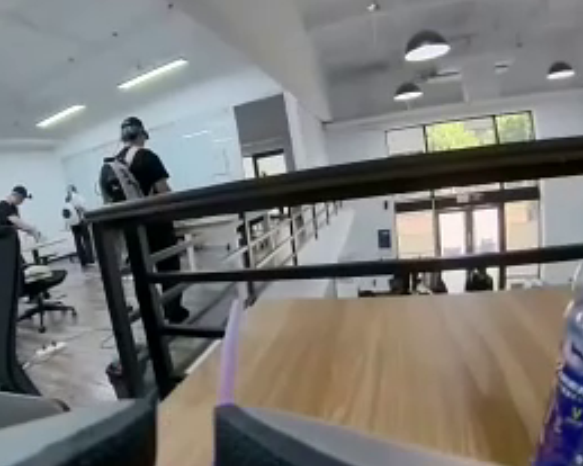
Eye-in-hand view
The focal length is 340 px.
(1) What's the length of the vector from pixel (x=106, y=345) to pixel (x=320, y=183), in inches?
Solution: approximately 106.4 in
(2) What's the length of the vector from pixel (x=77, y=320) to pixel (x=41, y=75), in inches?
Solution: approximately 162.8 in
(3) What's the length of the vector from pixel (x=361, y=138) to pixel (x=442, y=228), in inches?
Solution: approximately 101.4 in
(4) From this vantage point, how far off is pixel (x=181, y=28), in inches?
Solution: approximately 172.8 in
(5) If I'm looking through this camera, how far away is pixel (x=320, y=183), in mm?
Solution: approximately 798 mm
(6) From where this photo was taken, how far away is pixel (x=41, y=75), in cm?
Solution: approximately 424.4 cm
